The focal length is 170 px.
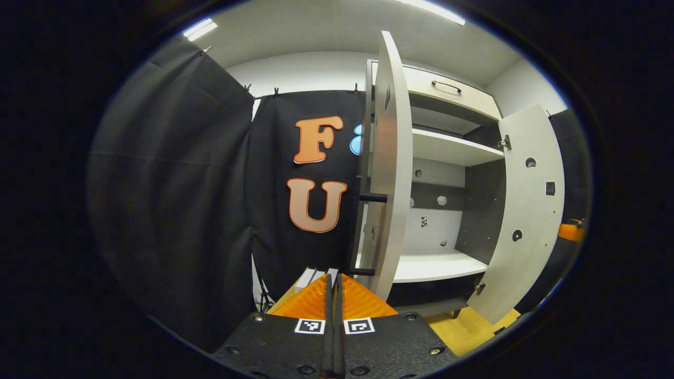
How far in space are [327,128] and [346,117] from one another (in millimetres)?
80

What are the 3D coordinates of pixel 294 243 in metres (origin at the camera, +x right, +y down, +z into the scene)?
(-0.149, 0.210, 0.569)

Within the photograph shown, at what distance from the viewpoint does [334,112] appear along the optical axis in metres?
0.55

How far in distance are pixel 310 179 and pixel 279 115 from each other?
326 millimetres

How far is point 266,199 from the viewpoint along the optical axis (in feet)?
1.93

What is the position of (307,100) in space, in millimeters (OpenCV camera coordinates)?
(-113, -412, 566)

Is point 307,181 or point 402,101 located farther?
point 307,181

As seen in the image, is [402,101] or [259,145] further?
[259,145]

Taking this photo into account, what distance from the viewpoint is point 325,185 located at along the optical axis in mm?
551

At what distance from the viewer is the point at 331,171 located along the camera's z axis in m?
0.55

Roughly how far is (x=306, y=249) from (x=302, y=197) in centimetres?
21.2

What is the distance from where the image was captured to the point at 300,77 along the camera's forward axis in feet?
2.18

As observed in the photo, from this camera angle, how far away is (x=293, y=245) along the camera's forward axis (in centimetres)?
57.1

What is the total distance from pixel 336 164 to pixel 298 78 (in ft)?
2.00

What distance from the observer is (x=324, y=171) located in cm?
55.5

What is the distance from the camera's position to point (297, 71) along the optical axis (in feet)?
2.20

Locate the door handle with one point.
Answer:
(373, 198)
